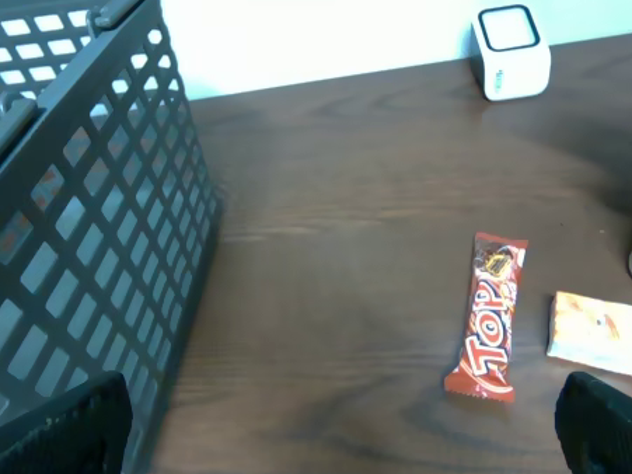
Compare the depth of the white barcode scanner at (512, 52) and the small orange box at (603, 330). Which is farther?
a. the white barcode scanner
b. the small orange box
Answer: a
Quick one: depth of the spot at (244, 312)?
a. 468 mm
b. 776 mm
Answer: a
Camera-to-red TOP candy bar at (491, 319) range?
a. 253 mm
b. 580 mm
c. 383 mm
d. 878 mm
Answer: c
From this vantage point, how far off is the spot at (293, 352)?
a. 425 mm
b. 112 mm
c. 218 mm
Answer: a
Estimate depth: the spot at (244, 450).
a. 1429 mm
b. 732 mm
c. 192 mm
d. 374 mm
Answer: d
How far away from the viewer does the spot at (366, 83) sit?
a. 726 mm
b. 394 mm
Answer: a
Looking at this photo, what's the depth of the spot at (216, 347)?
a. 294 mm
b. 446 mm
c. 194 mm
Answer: b
